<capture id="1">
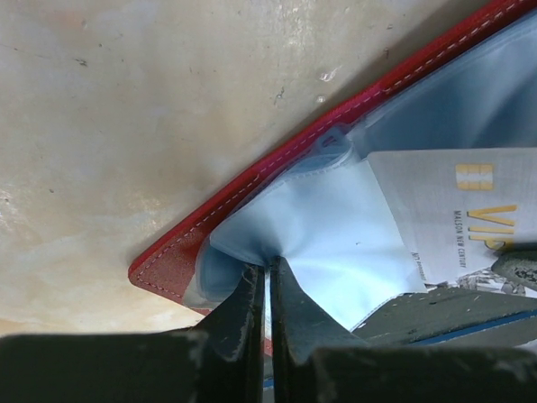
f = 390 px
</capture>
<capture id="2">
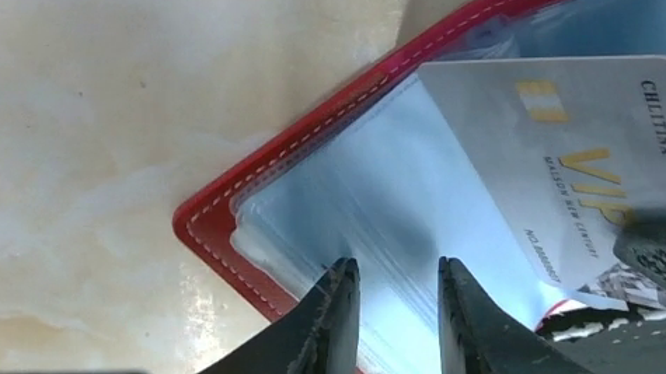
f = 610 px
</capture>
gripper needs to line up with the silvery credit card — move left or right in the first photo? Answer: right
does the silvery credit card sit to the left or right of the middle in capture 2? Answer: right
